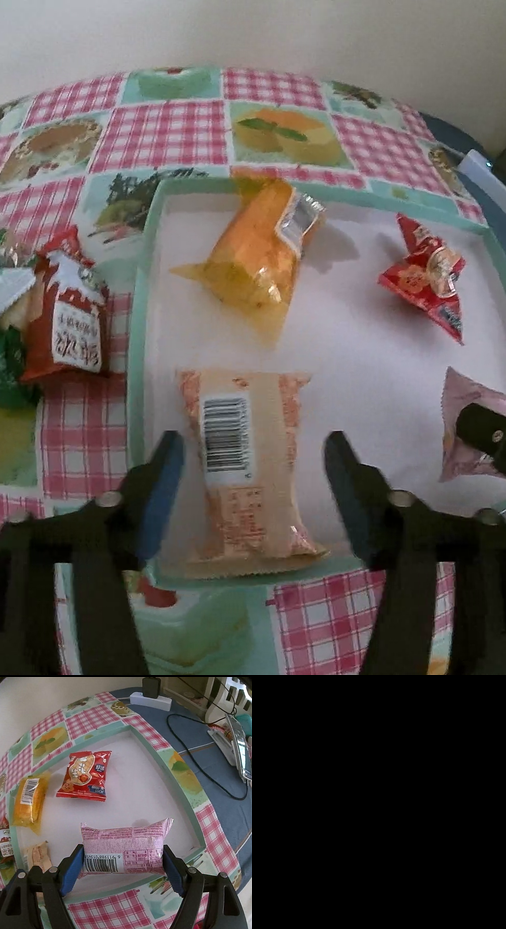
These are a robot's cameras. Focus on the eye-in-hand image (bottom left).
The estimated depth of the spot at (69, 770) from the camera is 140 mm.
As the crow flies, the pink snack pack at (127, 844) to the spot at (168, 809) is 93 mm.
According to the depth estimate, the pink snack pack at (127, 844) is 92 mm from the camera.
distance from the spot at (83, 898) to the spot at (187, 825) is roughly 177 mm
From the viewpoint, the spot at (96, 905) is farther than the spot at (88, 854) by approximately 35 mm.
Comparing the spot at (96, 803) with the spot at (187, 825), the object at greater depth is the spot at (96, 803).
